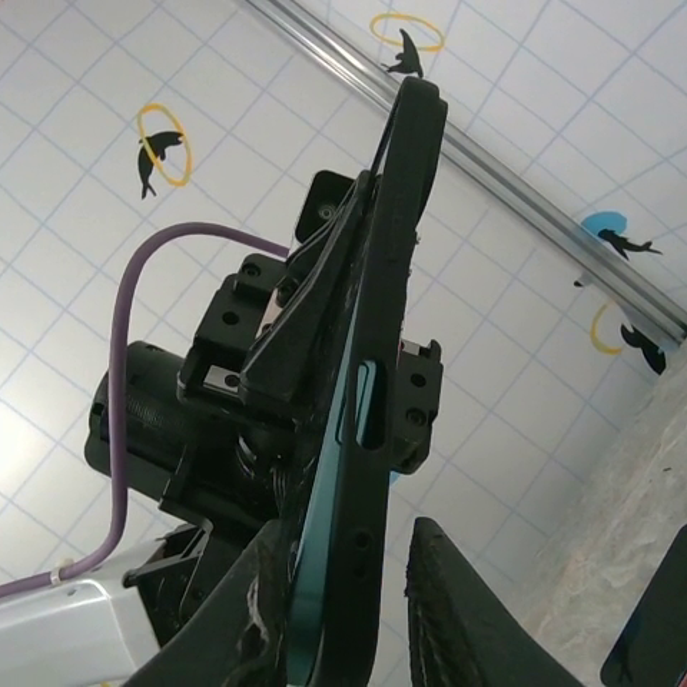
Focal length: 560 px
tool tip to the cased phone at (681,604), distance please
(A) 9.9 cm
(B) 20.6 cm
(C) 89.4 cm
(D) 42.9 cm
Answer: D
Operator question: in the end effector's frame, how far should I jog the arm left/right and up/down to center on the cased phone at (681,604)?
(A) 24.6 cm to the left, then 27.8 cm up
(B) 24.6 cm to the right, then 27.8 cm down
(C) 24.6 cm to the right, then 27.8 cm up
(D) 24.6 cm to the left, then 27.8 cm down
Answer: B
